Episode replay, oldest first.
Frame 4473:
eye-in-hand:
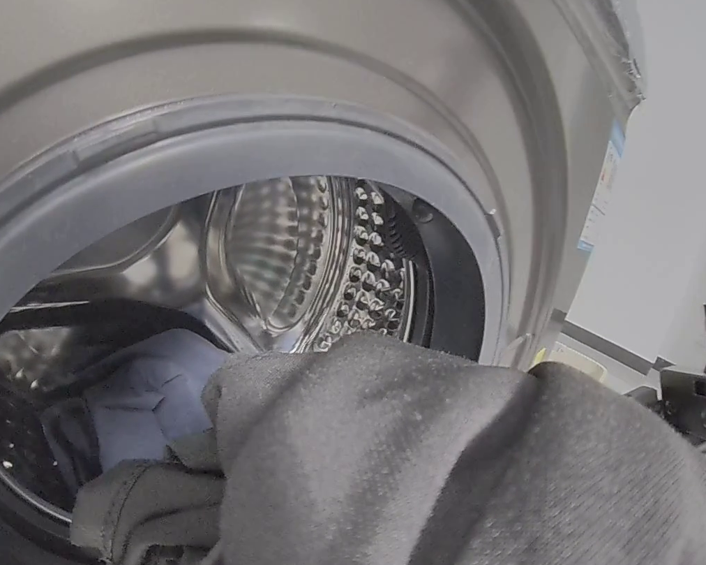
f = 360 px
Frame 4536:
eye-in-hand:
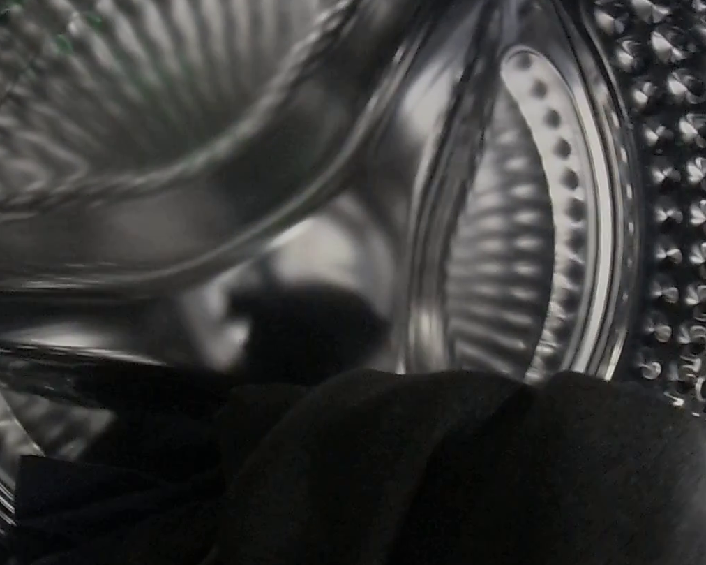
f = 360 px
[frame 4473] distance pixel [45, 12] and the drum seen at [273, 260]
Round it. Around 17 inches
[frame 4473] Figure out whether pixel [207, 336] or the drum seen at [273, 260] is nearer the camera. Pixel [207, 336]
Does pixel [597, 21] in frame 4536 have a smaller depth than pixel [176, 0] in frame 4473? Nope
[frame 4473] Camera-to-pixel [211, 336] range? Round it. Around 15 inches
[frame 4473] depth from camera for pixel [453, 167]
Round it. Around 6 inches
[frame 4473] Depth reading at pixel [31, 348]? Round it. Around 12 inches
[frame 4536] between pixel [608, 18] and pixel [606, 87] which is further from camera Pixel [606, 87]
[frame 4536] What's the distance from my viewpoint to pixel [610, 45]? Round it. Around 7 inches
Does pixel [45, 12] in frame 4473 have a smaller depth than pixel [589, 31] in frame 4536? Yep
